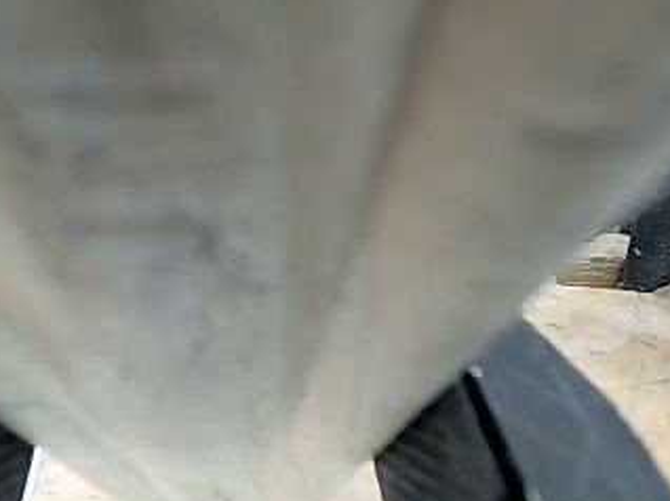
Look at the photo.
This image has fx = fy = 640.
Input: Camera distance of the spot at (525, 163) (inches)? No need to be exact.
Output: Its depth is about 2 in.
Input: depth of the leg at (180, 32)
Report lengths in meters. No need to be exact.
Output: Roughly 0.04 m.
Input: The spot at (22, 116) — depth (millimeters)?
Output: 37 mm, roughly.
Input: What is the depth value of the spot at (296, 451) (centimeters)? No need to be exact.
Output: It's about 7 cm away.
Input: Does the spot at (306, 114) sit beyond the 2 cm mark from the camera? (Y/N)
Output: Y
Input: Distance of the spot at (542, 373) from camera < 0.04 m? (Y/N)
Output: N
